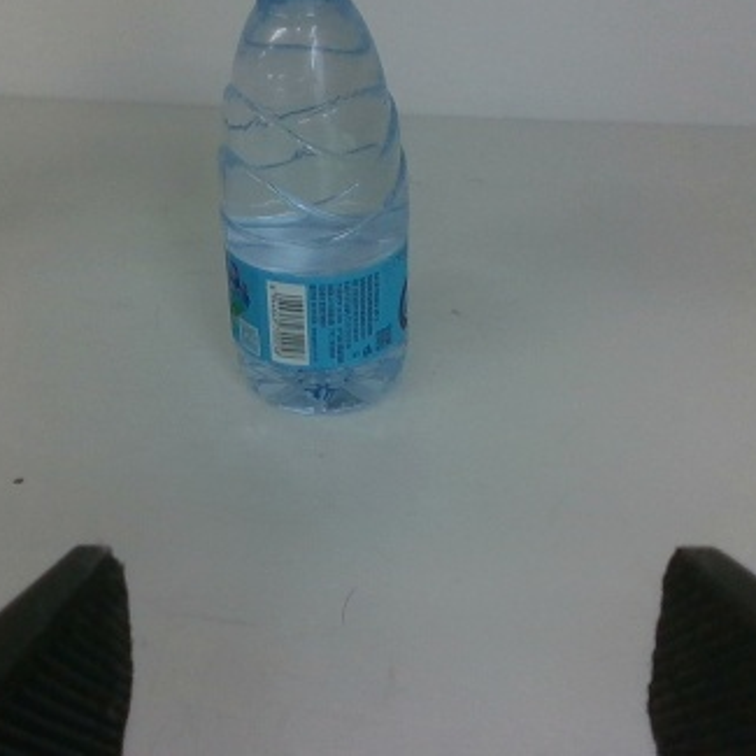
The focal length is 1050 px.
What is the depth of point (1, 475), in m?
0.368
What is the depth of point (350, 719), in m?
0.283
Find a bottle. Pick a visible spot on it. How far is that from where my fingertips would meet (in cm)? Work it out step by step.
Where the fingertips would meet: at (397, 617), depth ≈ 11.9 cm
Bottle: at (310, 150), depth ≈ 32.9 cm
Forward = object depth - fingertip depth = 32.9 - 11.9 = 21.0 cm
Right of the fingertips ≈ -1.5 cm
Down from the fingertips ≈ -9.0 cm
Total distance = √(forward² + right² + down²) = √(21.0² + (-1.5)² + (-9.0)²) = 22.9 cm
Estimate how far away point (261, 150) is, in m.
0.334
